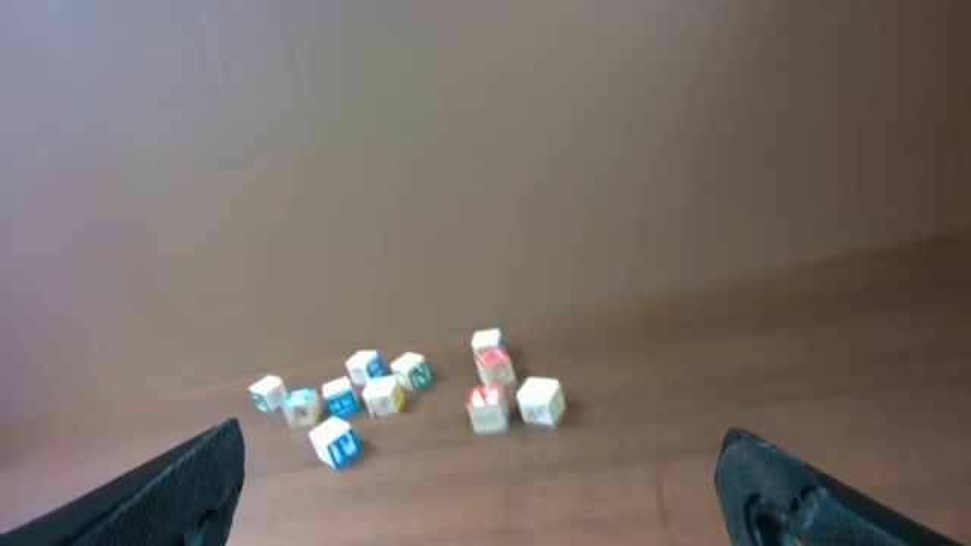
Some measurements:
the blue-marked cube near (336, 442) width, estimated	38 mm
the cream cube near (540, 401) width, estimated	41 mm
